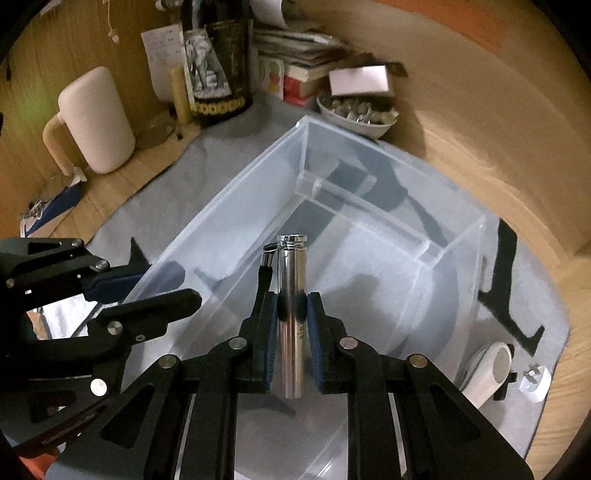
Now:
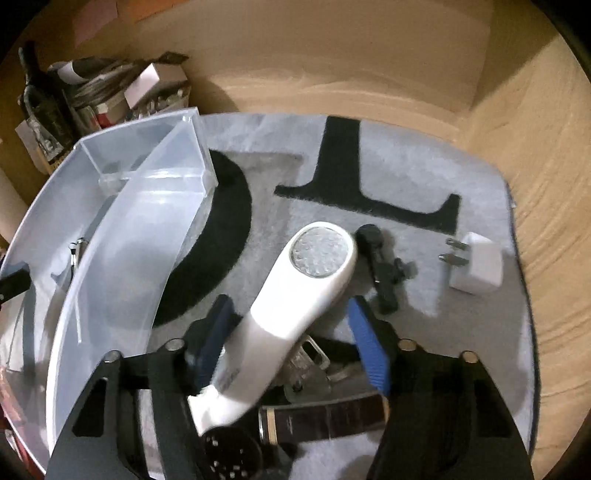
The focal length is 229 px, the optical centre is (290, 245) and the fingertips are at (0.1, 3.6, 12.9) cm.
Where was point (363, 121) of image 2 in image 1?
[518, 236]
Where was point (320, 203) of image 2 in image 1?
[491, 313]
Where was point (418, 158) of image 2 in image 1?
[538, 291]
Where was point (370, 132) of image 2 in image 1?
[521, 253]
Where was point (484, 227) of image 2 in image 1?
[545, 355]
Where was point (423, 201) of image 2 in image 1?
[529, 327]
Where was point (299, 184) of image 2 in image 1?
[484, 290]
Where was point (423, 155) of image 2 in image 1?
[541, 289]
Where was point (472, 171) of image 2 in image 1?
[558, 313]
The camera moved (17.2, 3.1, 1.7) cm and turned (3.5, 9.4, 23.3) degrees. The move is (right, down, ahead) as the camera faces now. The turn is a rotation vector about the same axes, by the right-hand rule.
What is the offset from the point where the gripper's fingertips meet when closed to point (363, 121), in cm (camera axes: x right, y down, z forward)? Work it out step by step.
In image 1: (518, 236)
Lens distortion: too large to triangulate
Estimated depth: about 23.5 cm
Right of the camera: about 8.8 cm
Down from the camera: about -14.9 cm
From the fingertips = (right, down, depth) - fingertips = (8.8, -14.9, 23.5) - (0.1, 3.6, 12.9) = (8.7, -18.5, 10.6) cm
Would the fingertips close on that exact spot? no
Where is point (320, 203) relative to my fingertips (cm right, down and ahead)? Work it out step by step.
In image 1: (491, 313)
Lens distortion: too large to triangulate
Estimated depth: about 17.6 cm
Right of the camera = (x - centre x) * depth / focal length = (320 - 290) * 17.6 / 229 = 2.3 cm
Down from the camera = (y - centre y) * depth / focal length = (203 - 245) * 17.6 / 229 = -3.2 cm
From the fingertips = (right, down, depth) - fingertips = (2.3, -3.2, 17.6) - (0.1, 3.6, 12.9) = (2.2, -6.8, 4.7) cm
Would the fingertips close on that exact spot? no
